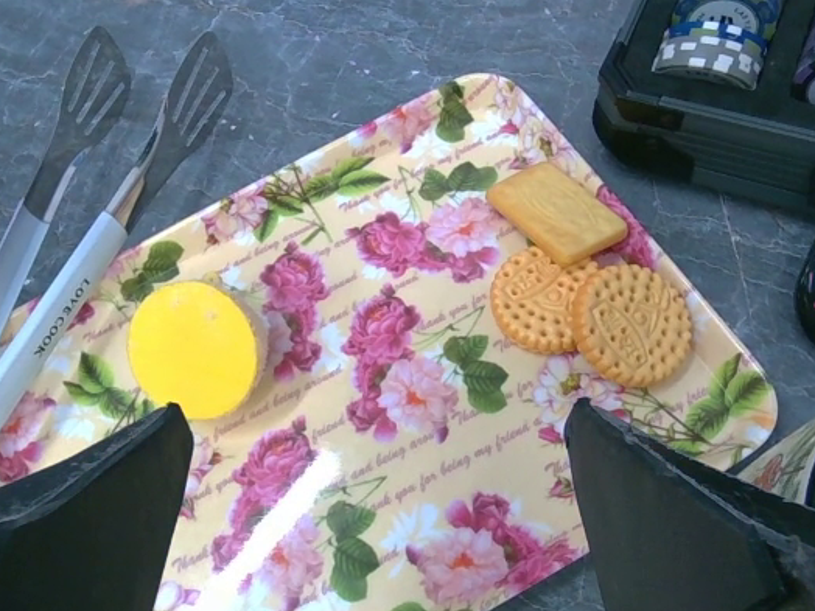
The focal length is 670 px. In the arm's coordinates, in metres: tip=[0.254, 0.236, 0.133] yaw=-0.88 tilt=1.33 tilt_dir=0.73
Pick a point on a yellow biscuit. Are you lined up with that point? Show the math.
Yellow biscuit: at (540, 201)
Going straight down, the gripper lands at: (426, 521)
Gap right in the picture ≈ 0.054 m
Gap up in the picture ≈ 0.129 m
Picture right, in the arm's axes = (cos(yaw), sin(yaw)) = (cos(-0.88), sin(-0.88)) = (0.637, -0.771)
Picture up, in the arm's axes = (-sin(yaw), cos(yaw)) = (0.771, 0.637)
Move = gap right × picture right + gap up × picture up = 0.054 × (0.637, -0.771) + 0.129 × (0.771, 0.637) = (0.134, 0.041) m
Goal = tip + move = (0.254, 0.236) + (0.134, 0.041) = (0.388, 0.277) m
Length of the move = √(0.134² + 0.041²) = 0.140 m
Lined up (within 0.02 m)? 0.140 ≥ 0.02, so no
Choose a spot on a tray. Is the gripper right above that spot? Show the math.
Tray: at (380, 513)
Going straight down, the gripper lands at: (426, 521)
Gap right in the picture ≈ -0.018 m
Gap up in the picture ≈ 0.003 m
Picture right, in the arm's axes = (cos(yaw), sin(yaw)) = (cos(-0.88), sin(-0.88)) = (0.637, -0.771)
Picture up, in the arm's axes = (-sin(yaw), cos(yaw)) = (0.771, 0.637)
Move = gap right × picture right + gap up × picture up = -0.018 × (0.637, -0.771) + 0.003 × (0.771, 0.637) = (-0.009, 0.016) m
Goal = tip + move = (0.254, 0.236) + (-0.009, 0.016) = (0.245, 0.252) m
Length of the move = √((-0.009)² + 0.016²) = 0.018 m
Lined up (within 0.02 m)? 0.018 < 0.02, so yes
